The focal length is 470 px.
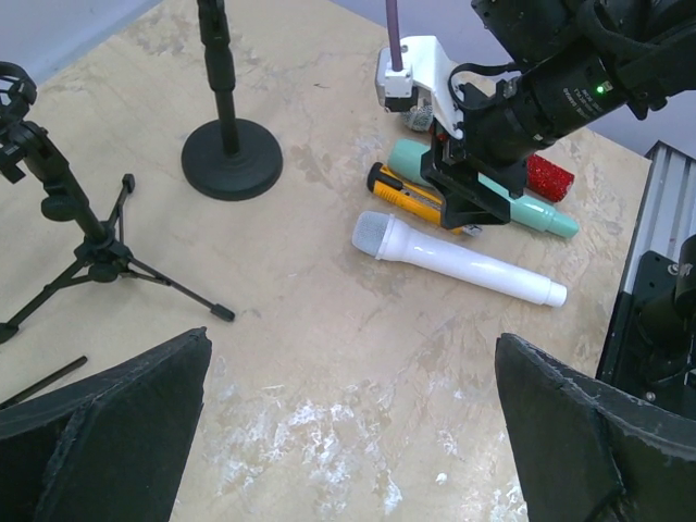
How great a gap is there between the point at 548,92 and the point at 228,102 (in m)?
0.297

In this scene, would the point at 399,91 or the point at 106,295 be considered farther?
the point at 106,295

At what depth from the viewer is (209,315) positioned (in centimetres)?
45.2

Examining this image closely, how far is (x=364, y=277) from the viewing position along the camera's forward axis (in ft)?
1.610

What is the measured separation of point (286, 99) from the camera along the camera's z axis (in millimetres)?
600

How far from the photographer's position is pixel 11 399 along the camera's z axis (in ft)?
1.297

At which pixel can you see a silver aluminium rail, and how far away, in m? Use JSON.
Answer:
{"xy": [671, 207], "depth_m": 0.589}

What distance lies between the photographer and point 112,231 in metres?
0.414

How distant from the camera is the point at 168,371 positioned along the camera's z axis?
0.385 feet

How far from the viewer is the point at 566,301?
505mm

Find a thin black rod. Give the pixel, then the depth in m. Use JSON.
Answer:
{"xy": [32, 384], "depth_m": 0.407}

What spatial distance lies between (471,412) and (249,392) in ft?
0.679

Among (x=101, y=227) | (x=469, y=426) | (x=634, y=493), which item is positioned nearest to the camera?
(x=634, y=493)

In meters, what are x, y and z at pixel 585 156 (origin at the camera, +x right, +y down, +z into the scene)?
(0.326, -0.144, 0.619)

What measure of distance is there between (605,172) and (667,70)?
39.5 centimetres

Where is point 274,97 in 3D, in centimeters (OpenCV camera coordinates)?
(-9.2, -20.7, 59.9)

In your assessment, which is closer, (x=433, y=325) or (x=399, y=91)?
(x=399, y=91)

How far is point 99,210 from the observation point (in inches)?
19.43

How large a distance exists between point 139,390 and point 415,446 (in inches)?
14.06
